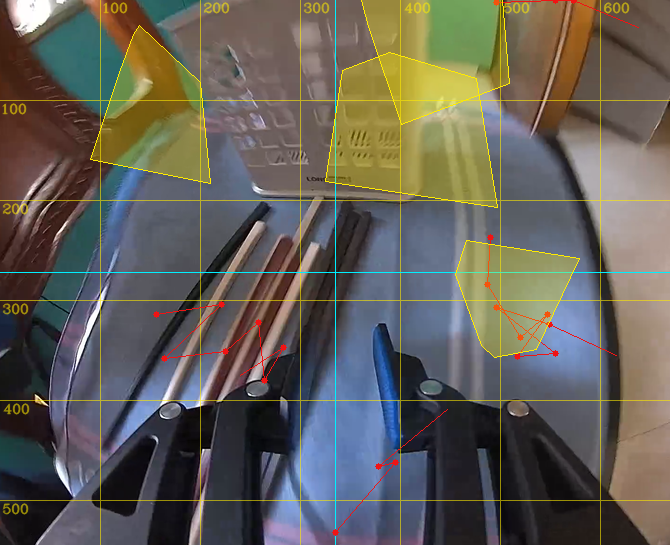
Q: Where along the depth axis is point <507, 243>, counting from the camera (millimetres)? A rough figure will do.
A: 159 millimeters
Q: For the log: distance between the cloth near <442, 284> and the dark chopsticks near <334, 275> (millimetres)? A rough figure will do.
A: 62 millimeters
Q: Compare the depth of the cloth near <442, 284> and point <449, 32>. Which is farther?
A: point <449, 32>
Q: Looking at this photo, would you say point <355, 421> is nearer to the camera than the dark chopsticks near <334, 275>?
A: yes
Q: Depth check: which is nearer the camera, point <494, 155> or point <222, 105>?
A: point <222, 105>
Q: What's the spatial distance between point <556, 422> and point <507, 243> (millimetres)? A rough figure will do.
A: 112 millimeters
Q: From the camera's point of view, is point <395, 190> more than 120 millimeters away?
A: yes
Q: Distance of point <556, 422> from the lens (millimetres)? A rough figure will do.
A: 104 millimeters
